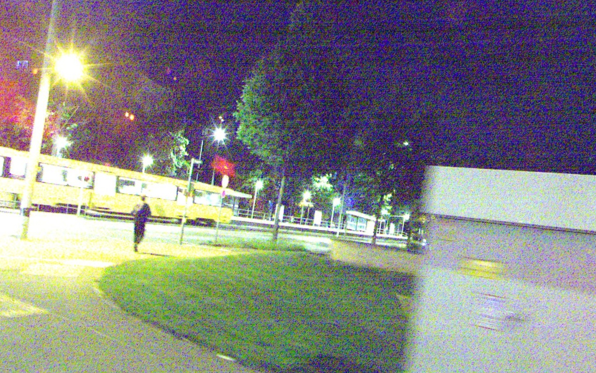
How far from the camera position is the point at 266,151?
25.6m

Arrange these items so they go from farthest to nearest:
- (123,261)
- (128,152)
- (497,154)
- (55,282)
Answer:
1. (128,152)
2. (123,261)
3. (55,282)
4. (497,154)

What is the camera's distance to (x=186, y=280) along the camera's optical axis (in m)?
7.69

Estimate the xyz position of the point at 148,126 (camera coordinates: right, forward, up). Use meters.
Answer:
(-18.75, 59.07, 7.20)

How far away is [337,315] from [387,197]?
33202 millimetres

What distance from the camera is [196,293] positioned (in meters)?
6.79

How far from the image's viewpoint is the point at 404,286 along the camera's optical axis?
282 inches

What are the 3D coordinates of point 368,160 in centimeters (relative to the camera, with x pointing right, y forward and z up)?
(584, 3922, 201)

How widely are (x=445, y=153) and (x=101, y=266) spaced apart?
4126cm

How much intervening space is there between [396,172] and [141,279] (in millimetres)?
29870

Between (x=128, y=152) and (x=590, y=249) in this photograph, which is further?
(x=128, y=152)

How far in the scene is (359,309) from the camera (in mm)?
6176

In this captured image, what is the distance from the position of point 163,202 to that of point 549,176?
117 feet

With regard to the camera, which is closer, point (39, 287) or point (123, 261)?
point (39, 287)

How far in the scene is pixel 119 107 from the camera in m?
74.3

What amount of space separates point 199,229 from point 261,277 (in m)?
28.5

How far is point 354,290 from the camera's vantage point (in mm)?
6930

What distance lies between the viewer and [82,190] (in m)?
28.8

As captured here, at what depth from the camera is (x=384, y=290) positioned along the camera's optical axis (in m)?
6.91

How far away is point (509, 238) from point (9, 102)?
5843 centimetres

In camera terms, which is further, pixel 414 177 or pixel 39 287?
pixel 414 177

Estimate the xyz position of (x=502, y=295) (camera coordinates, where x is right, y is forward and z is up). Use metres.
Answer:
(1.30, 2.93, -0.67)

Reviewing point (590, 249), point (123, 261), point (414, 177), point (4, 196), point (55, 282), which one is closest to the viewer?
point (590, 249)
